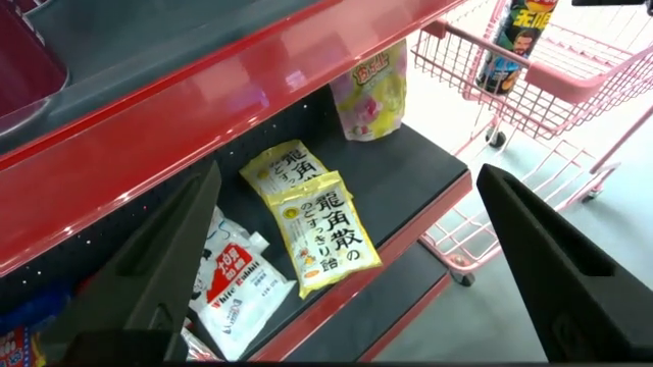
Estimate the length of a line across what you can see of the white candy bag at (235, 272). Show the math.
True size ≈ 14.5 cm
Endpoints: (200, 320), (261, 237)
Apparent size = √((261 − 200)² + (320 − 237)²) = 103 px
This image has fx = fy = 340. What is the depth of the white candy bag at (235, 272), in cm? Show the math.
Depth = focal length × true size ÷ apparent size = 340 × 14.5 ÷ 103 = 47.9 cm
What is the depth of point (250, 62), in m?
0.171
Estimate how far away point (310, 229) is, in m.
0.543
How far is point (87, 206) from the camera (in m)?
0.153
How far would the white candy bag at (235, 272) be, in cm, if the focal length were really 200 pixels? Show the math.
Depth = focal length × true size ÷ apparent size = 200 × 14.5 ÷ 103 = 28.2 cm
